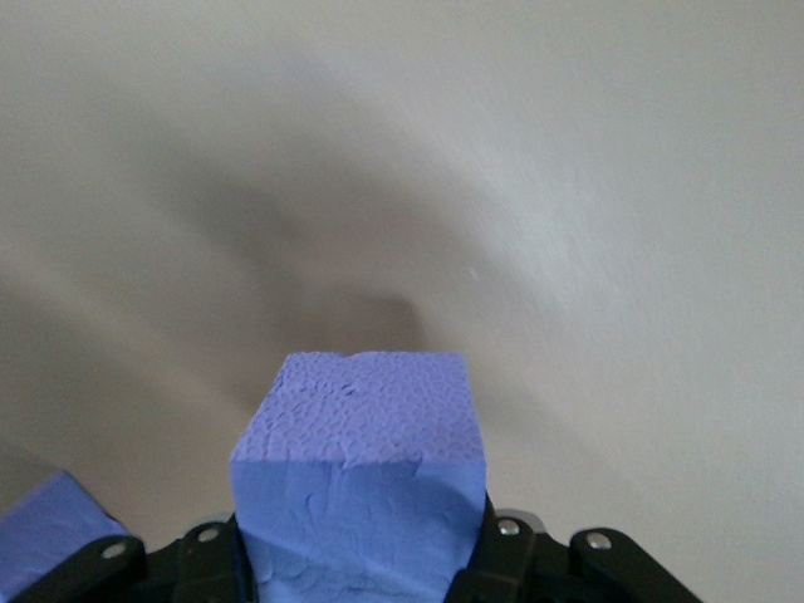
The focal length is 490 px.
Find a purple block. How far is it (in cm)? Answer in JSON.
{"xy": [358, 464], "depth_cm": 10.4}
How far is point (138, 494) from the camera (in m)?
0.25
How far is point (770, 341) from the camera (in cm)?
21.2
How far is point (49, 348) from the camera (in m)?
0.23
